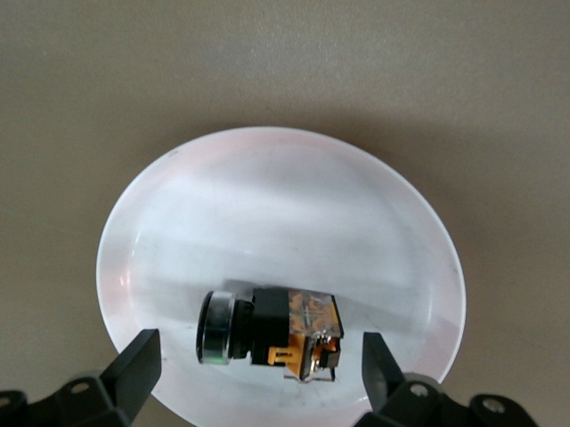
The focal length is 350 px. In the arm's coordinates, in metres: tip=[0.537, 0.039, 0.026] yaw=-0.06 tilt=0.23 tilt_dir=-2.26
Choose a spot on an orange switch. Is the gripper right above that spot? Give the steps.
Orange switch: pixel (267, 332)
Going straight down, the gripper lands at: (264, 340)
Gap right in the image ≈ 0.003 m
Gap up in the image ≈ 0.008 m
Image right, in the arm's axes = (cos(yaw), sin(yaw)) = (cos(-0.06), sin(-0.06)) = (0.998, -0.060)
Image up, in the arm's axes = (-sin(yaw), cos(yaw)) = (0.060, 0.998)
Move = gap right · image right + gap up · image up = 0.003 · (0.998, -0.060) + 0.008 · (0.060, 0.998) = (0.003, 0.008) m
Target = tip + move = (0.537, 0.039) + (0.003, 0.008) = (0.540, 0.047) m
Distance to move = √(0.003² + 0.008²) = 0.009 m
Lined up (within 0.02 m)? 0.009 < 0.02, so yes
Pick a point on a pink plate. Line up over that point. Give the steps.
Pink plate: pixel (285, 213)
Going straight down, the gripper lands at: (264, 340)
Gap right in the image ≈ 0.008 m
Gap up in the image ≈ 0.055 m
Image right, in the arm's axes = (cos(yaw), sin(yaw)) = (cos(-0.06), sin(-0.06)) = (0.998, -0.060)
Image up, in the arm's axes = (-sin(yaw), cos(yaw)) = (0.060, 0.998)
Move = gap right · image right + gap up · image up = 0.008 · (0.998, -0.060) + 0.055 · (0.060, 0.998) = (0.011, 0.054) m
Target = tip + move = (0.537, 0.039) + (0.011, 0.054) = (0.548, 0.093) m
Distance to move = √(0.011² + 0.054²) = 0.055 m
Lined up before the move (within 0.02 m)? 0.055 ≥ 0.02, so no
